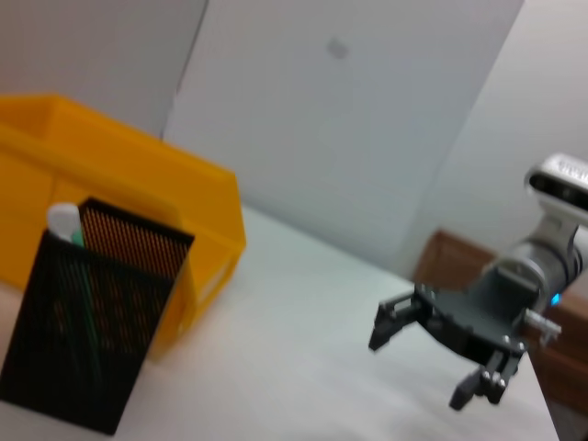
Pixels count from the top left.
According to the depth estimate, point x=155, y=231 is 36 centimeters from the camera.
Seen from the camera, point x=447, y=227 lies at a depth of 273 centimeters.
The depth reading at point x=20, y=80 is 52 centimeters.
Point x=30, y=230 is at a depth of 40 centimeters.
